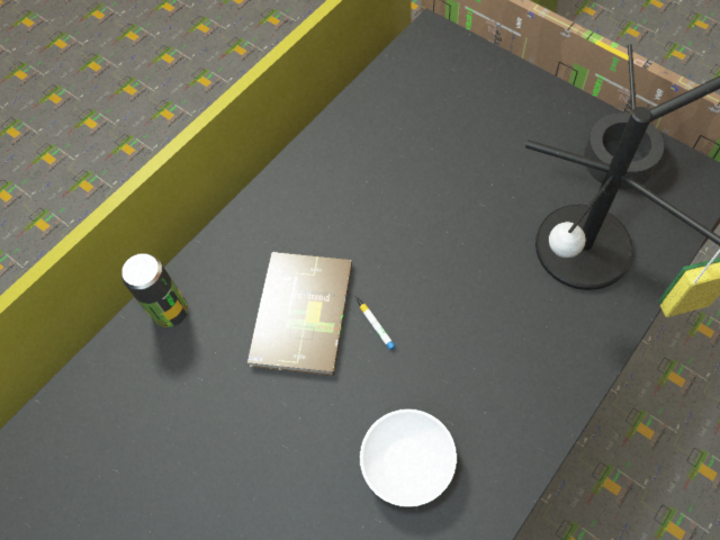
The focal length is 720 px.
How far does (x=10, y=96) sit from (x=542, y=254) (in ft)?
6.901

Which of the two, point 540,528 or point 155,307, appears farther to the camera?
point 540,528

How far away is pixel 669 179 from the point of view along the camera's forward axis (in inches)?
43.99

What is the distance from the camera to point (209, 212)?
120.9cm

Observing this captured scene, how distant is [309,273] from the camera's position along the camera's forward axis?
3.474 ft

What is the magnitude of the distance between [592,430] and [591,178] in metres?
0.939

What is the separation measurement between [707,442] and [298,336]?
1308 millimetres

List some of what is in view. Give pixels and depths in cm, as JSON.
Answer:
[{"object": "can", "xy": [154, 289], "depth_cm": 94.9}, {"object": "book", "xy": [302, 314], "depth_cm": 103.0}, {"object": "ball", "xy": [567, 240], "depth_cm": 86.1}, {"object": "pen", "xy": [376, 324], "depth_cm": 102.3}]

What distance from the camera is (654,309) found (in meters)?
1.017

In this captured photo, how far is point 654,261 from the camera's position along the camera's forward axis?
1053mm

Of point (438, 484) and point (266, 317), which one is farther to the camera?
point (266, 317)

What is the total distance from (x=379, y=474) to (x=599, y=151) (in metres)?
0.588

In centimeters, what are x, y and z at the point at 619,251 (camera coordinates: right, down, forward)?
(38.6, -2.8, 104.8)

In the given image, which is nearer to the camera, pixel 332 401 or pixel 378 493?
pixel 378 493

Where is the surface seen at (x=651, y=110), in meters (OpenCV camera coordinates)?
(0.330, -0.180, 0.795)

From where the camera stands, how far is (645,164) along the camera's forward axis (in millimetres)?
1076

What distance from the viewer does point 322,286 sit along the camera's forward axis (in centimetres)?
104.8

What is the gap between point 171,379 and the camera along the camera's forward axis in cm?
101.5
